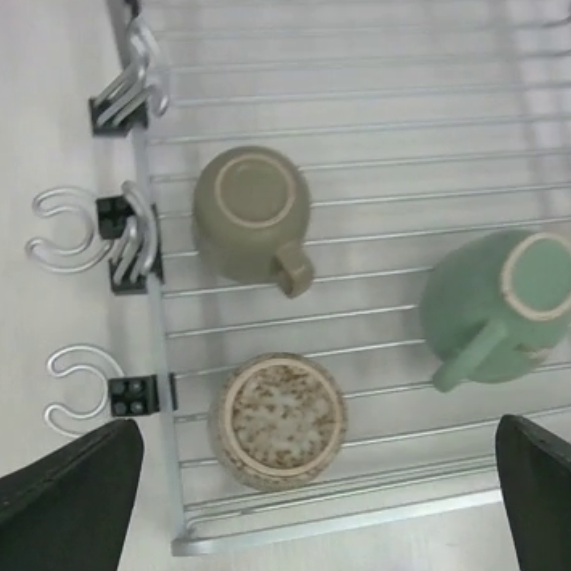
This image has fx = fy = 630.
Using depth, how far is the mint-green mug at 501,303 from the upturned tan mug at 251,211? Measure in millimeters. Just the number.
134
What width must the gripper clear to close on the speckled beige mug at 280,422? Measure in millimeters. Just the number.
67
